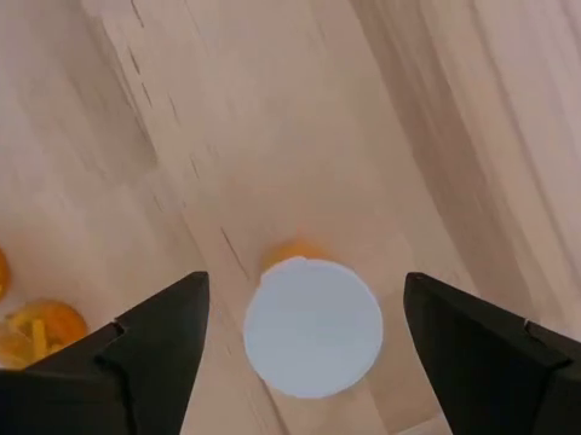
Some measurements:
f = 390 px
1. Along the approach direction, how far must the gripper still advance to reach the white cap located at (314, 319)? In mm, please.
8 mm
